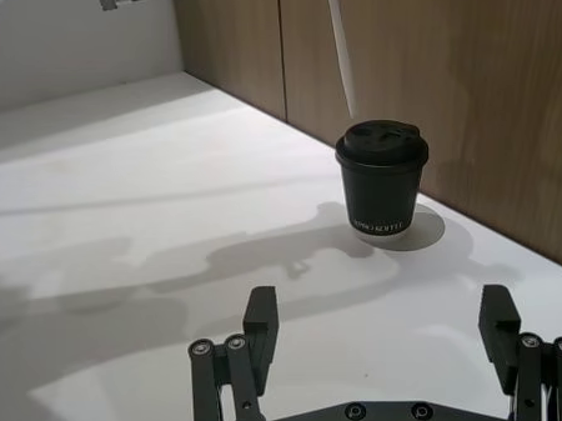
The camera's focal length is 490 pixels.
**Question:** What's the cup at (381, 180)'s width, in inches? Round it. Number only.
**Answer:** 3

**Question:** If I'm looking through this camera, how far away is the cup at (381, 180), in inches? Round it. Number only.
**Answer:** 18

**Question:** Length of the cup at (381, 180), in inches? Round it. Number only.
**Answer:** 4

